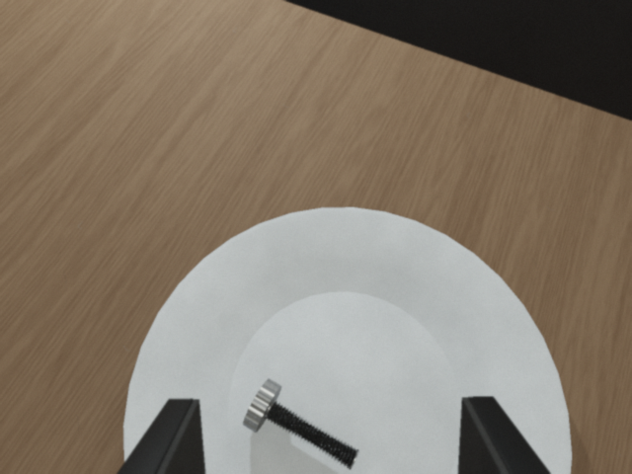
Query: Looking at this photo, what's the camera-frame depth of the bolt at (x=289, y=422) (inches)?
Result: About 8.3 inches from the camera.
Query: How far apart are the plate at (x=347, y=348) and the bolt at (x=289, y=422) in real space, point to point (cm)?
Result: Best guess: 5.0 centimetres.
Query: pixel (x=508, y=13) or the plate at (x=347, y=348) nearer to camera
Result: The plate at (x=347, y=348) is closer to the camera.
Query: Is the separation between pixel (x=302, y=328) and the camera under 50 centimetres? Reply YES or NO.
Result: YES.
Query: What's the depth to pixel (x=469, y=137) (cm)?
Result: It's roughly 30.9 centimetres from the lens.
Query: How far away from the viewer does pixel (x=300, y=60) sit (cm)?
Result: It's 33.6 centimetres away.
